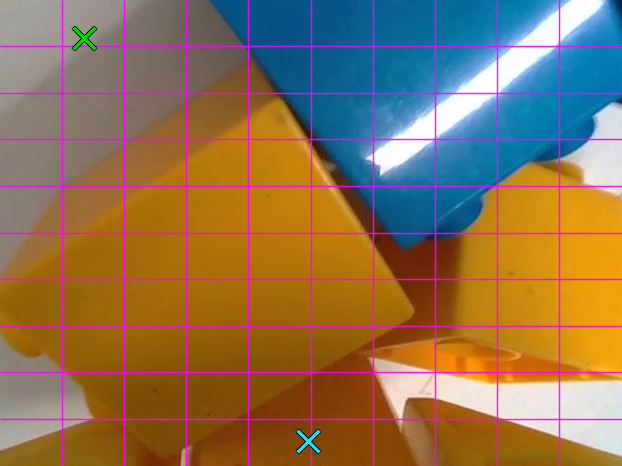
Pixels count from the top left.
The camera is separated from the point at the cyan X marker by 3 inches.
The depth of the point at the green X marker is 3 inches.
